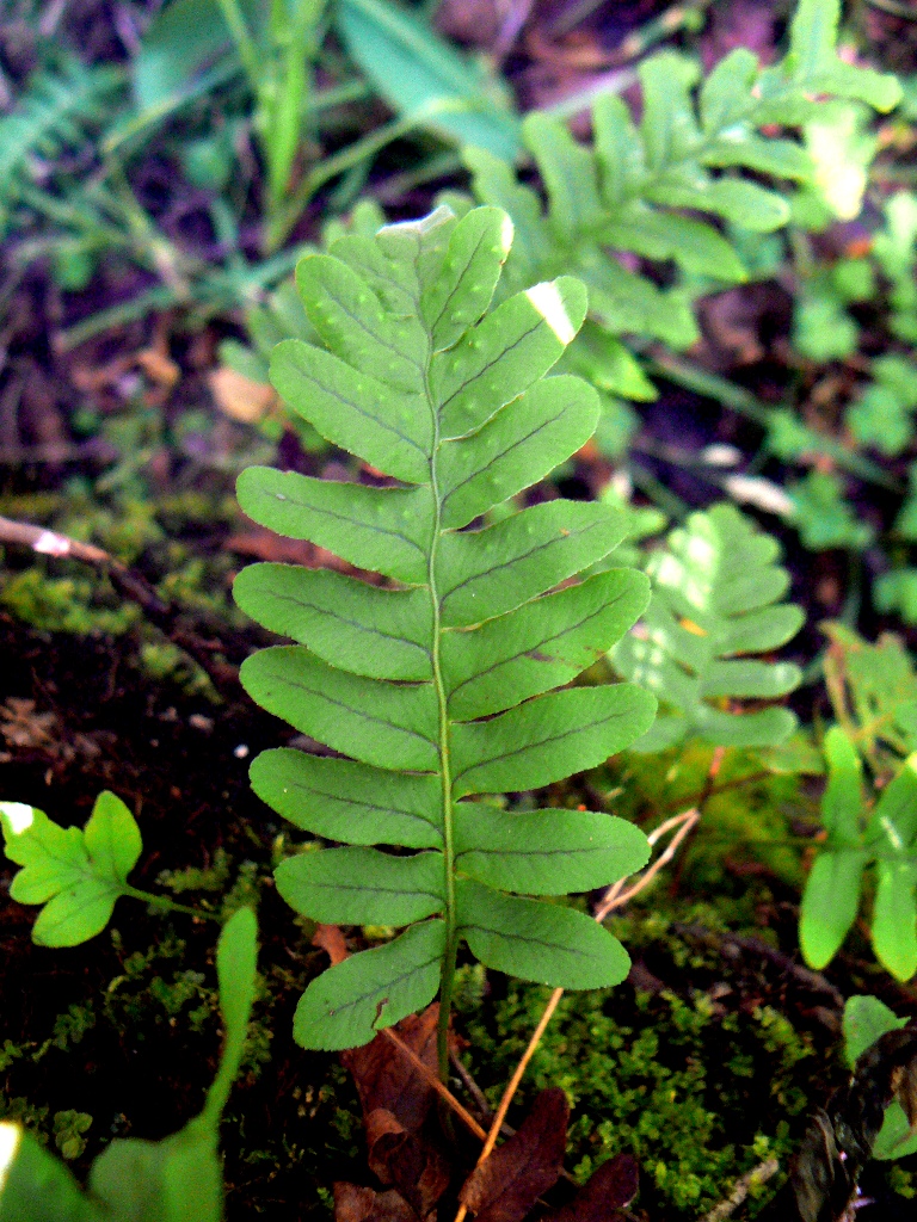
[INFO] viewer distance to the dried brown leaf near (398, 1071): 18 cm
[INFO] estimated depth of the fern stem near (443, 758): 17 cm
